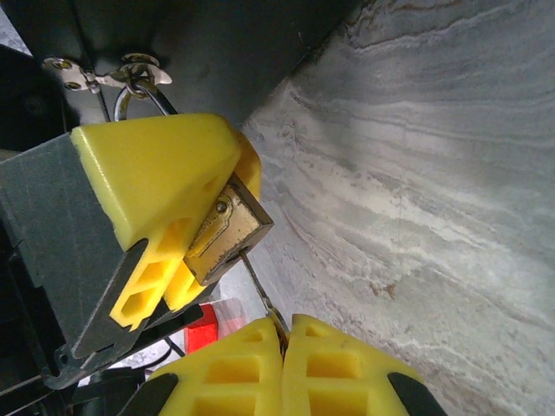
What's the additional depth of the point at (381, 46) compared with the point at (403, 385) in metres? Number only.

0.034

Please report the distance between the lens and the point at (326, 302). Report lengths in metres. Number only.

0.136

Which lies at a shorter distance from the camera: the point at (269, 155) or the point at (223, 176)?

point at (223, 176)

